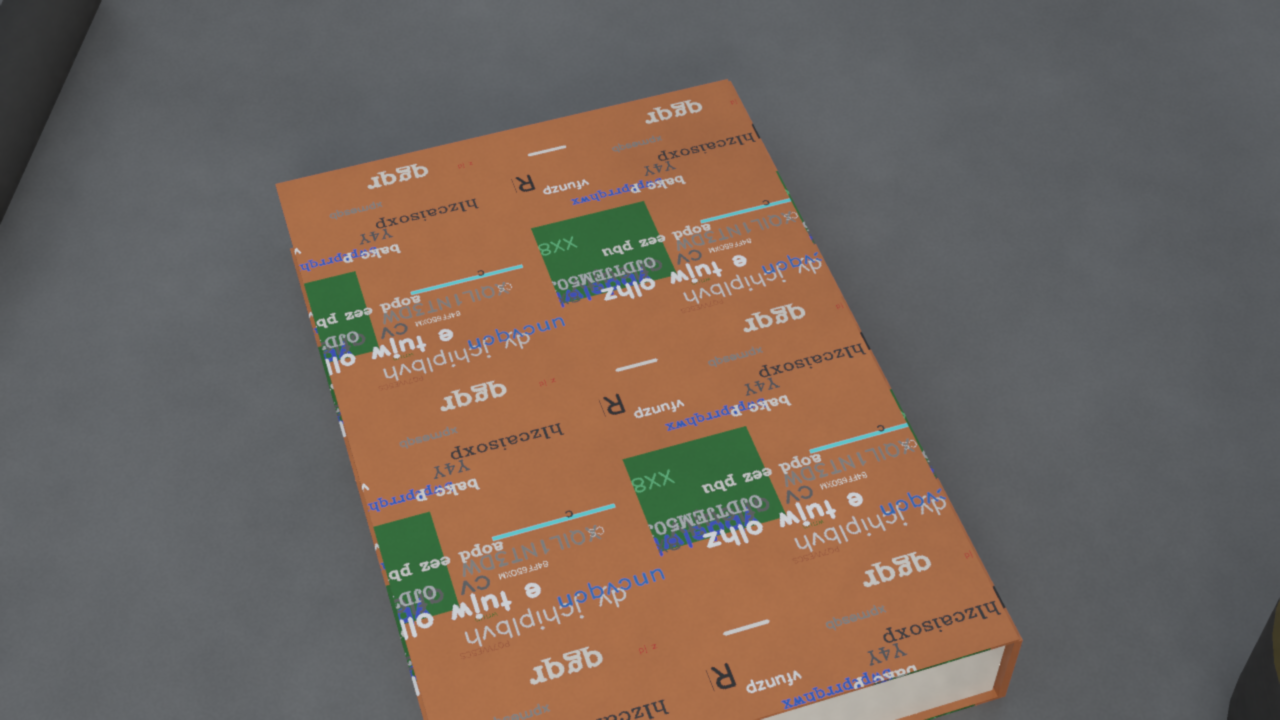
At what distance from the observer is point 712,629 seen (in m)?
0.401

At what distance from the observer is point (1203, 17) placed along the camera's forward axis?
0.562 m

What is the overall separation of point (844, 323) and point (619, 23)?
15.3 centimetres

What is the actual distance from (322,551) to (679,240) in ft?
0.387

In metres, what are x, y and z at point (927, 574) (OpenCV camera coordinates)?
(0.063, 0.047, 0.409)

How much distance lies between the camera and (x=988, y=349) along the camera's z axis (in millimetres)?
482

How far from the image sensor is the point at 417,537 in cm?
41.6

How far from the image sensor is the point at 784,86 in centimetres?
54.4

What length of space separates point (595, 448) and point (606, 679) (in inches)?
2.38

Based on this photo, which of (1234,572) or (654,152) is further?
(654,152)

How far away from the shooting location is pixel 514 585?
40.8 cm

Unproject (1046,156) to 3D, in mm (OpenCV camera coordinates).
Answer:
(115, -58, 526)

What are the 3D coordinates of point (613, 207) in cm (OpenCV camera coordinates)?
(-0.7, -3.9, 47.9)

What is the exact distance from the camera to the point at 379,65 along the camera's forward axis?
551mm

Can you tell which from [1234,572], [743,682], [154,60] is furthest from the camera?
[154,60]

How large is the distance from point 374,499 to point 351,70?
175mm

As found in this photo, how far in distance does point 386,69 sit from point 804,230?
0.150 meters

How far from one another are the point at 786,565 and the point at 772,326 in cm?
6.9

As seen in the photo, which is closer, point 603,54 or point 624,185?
point 624,185

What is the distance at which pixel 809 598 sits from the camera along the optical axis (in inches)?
15.97

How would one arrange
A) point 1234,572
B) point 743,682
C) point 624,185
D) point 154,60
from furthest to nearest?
1. point 154,60
2. point 624,185
3. point 1234,572
4. point 743,682

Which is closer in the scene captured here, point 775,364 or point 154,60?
point 775,364

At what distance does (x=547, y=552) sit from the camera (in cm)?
41.3
